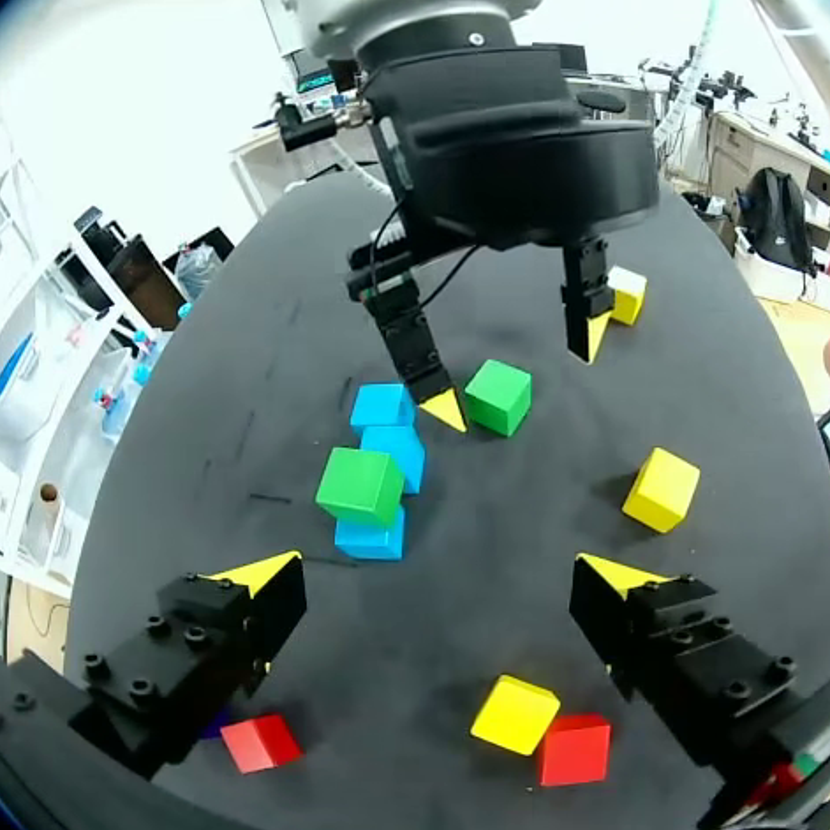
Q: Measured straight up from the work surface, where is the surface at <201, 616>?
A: 142 mm
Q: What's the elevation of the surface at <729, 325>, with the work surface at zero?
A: 0 mm
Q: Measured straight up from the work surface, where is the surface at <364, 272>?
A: 124 mm
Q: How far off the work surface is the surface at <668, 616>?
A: 124 mm
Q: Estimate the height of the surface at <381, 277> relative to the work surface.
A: 120 mm
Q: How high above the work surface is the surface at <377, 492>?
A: 59 mm
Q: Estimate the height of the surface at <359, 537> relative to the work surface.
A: 31 mm
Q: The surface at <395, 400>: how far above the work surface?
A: 30 mm
